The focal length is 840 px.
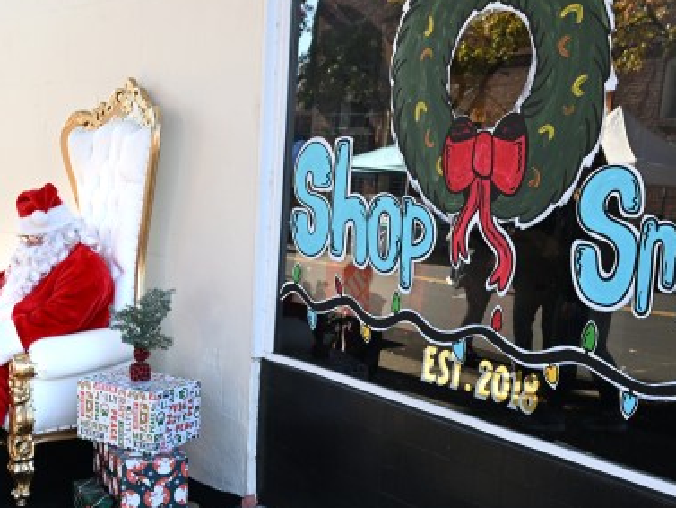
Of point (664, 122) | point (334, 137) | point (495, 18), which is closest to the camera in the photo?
point (664, 122)

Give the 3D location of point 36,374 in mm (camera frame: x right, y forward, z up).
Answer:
(-1308, 3601, -521)

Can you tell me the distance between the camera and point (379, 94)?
10.5 feet

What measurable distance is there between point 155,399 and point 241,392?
54cm

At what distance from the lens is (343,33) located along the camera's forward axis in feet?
11.0

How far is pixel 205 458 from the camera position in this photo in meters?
3.95

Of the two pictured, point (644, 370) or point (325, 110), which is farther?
point (325, 110)

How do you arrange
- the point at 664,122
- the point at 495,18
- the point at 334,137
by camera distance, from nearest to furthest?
the point at 664,122, the point at 495,18, the point at 334,137

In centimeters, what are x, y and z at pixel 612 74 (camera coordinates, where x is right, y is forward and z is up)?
(79, 248, 51)

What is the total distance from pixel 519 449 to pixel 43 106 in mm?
3541

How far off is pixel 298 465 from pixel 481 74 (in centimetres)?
176

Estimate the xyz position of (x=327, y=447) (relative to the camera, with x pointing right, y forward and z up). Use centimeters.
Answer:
(-4, 339, -79)

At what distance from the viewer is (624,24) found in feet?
8.02

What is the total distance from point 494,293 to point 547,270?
22 centimetres

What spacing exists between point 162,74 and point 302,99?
3.00 ft

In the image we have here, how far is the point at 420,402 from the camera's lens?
3.03 m

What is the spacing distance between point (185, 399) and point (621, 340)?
1.79 meters

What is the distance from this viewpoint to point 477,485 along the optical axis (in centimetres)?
281

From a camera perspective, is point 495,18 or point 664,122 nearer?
point 664,122

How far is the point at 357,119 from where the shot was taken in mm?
3270

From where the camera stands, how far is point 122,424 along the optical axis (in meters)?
3.33

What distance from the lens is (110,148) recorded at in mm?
4175

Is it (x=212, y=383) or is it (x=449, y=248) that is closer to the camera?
(x=449, y=248)
